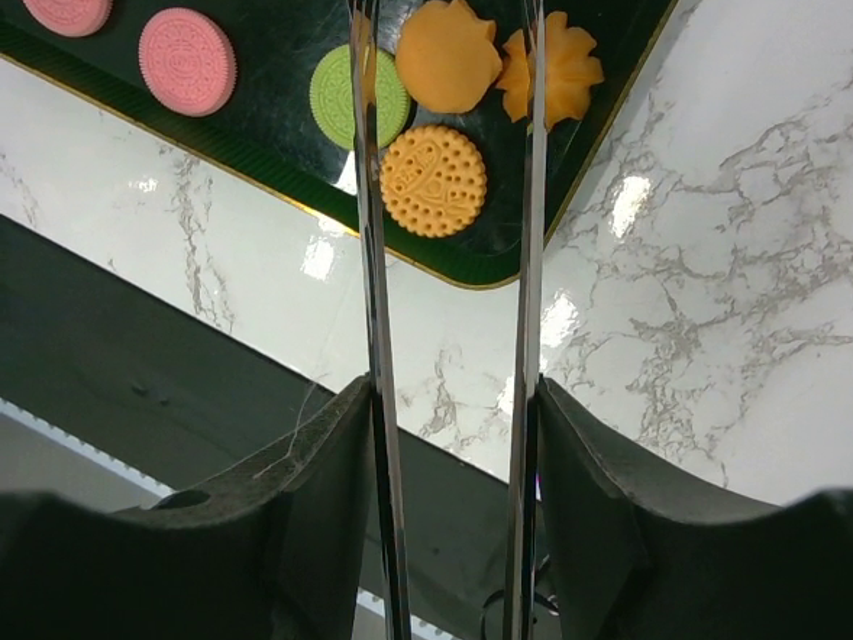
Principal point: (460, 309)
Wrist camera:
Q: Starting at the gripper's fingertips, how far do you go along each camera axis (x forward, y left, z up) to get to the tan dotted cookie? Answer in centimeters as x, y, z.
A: (9.3, 1.0, 8.0)
